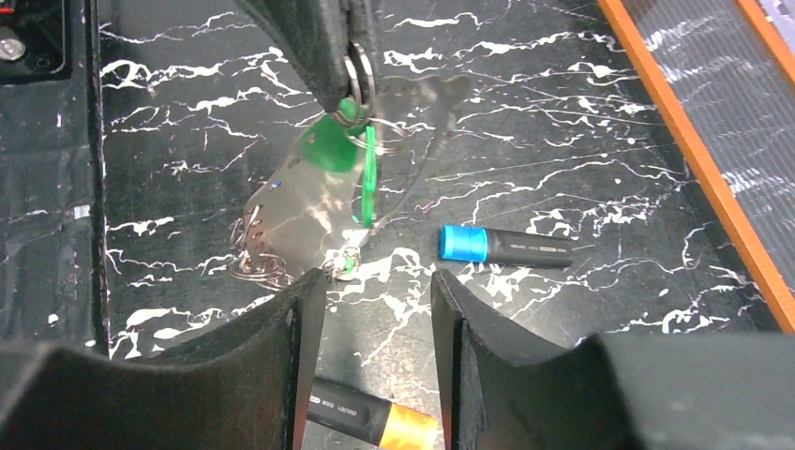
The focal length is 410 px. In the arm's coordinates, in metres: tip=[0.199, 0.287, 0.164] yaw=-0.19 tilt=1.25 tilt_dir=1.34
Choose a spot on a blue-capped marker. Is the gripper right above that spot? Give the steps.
Blue-capped marker: at (471, 244)
Spot straight below the gripper: (355, 331)
Offset right in the image ≈ 0.084 m
Offset up in the image ≈ 0.062 m
Image right, in the arm's axes = (cos(yaw), sin(yaw)) = (cos(-0.19), sin(-0.19)) = (0.982, -0.189)
Image up, in the arm's axes = (-sin(yaw), cos(yaw)) = (0.189, 0.982)
Move = offset right × image right + offset up × image up = 0.084 × (0.982, -0.189) + 0.062 × (0.189, 0.982) = (0.094, 0.045) m
Target = tip + move = (0.199, 0.287) + (0.094, 0.045) = (0.293, 0.332) m
Length of the move = √(0.094² + 0.045²) = 0.104 m
Lined up (within 0.02 m)? 0.104 ≥ 0.02, so no
